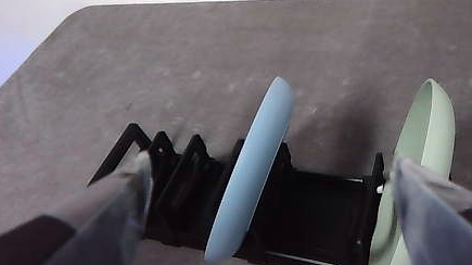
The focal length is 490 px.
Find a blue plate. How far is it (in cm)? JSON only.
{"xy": [249, 168], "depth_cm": 41.2}
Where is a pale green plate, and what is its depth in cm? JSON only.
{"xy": [439, 134], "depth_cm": 36.9}
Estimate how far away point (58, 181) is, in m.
0.721
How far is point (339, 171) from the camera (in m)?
0.593
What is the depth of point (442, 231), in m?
0.103
